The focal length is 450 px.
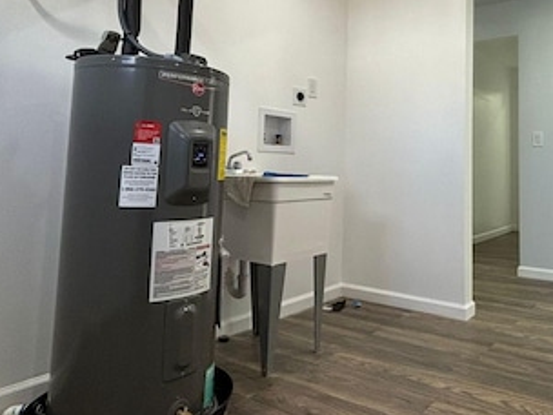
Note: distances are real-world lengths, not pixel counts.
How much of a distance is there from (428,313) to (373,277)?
456 millimetres

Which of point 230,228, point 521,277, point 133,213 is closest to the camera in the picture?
point 133,213

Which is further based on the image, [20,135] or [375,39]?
[375,39]

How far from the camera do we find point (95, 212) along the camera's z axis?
1602 millimetres

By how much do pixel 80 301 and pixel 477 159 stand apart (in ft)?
16.6

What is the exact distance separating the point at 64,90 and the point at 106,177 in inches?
26.8

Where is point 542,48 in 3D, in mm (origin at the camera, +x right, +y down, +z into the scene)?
(2334, -1385, 3412)

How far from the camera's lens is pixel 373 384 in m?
2.00

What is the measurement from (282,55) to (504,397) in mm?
2175

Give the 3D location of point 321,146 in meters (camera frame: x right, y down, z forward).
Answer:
(0.32, -0.43, 3.12)

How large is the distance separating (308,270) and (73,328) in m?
1.64

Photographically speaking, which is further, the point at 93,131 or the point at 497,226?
the point at 497,226

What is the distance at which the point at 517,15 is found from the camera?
11.6 ft

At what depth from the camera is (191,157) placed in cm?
157

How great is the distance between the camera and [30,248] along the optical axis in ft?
6.71

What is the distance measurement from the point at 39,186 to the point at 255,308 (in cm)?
108

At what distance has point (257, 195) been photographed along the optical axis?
2.16 meters

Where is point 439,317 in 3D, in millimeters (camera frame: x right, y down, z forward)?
(1024, 680, 2798)

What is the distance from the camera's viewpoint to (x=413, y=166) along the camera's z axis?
113 inches

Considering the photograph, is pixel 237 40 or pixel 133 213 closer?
pixel 133 213

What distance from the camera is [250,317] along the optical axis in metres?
2.84

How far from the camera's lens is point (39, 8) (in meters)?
1.95

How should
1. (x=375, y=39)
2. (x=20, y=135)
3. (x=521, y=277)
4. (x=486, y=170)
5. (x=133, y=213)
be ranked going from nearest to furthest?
(x=133, y=213)
(x=20, y=135)
(x=375, y=39)
(x=521, y=277)
(x=486, y=170)
